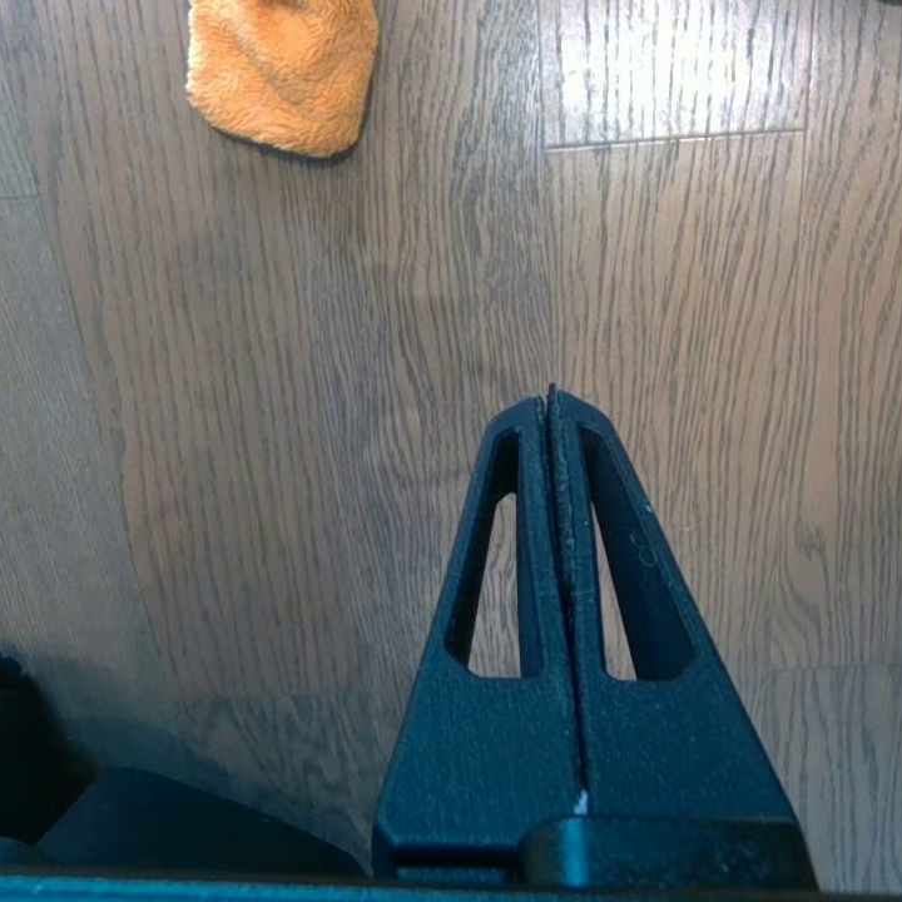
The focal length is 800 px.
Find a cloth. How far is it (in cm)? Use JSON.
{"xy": [285, 69], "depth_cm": 34.9}
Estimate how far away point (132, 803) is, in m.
0.48
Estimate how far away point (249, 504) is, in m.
0.46
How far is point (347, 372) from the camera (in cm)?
43.0
